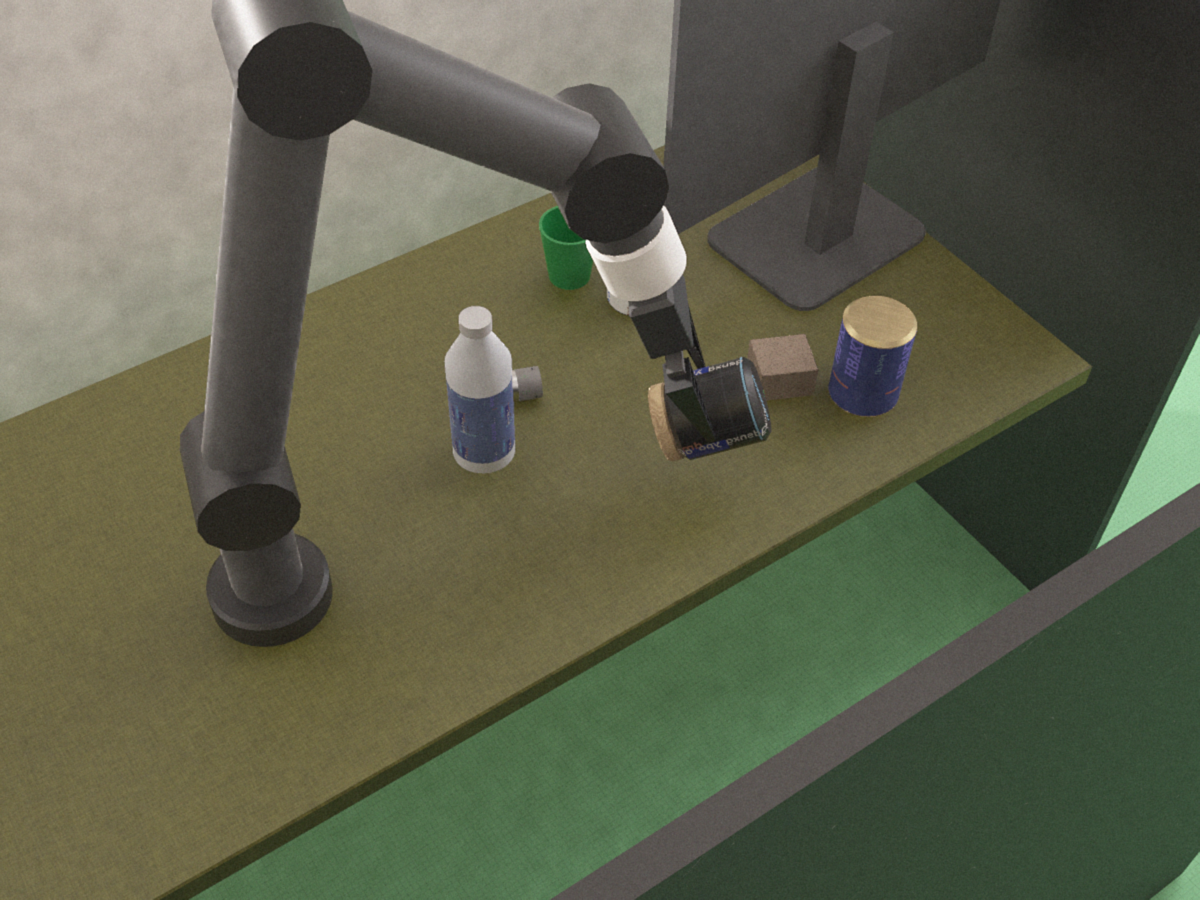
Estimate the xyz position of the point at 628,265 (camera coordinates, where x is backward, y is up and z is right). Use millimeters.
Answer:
(-1134, 148, 23)

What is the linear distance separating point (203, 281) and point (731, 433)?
26.76 inches

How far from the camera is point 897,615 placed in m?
2.05

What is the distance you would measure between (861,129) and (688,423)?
17.13 inches

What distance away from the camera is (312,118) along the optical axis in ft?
2.92

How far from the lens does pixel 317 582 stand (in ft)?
4.21

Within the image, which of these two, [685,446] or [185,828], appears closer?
[185,828]

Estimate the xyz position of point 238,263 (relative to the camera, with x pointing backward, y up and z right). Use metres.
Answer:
(-0.987, 0.130, -0.252)

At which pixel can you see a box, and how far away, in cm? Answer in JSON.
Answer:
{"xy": [784, 366], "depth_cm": 146.4}

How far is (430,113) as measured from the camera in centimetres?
94.8

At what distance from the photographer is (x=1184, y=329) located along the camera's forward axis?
161.7cm

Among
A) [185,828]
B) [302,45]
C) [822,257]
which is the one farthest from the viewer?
[822,257]

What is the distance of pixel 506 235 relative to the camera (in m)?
1.65

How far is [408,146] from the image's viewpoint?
1.66 meters

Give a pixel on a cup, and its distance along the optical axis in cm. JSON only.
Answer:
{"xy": [564, 252], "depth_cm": 153.7}

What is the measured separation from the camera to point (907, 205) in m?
1.94

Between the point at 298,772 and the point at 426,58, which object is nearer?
the point at 426,58

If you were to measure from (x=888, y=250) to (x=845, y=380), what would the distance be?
0.839 feet

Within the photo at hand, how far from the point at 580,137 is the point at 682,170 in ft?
1.19
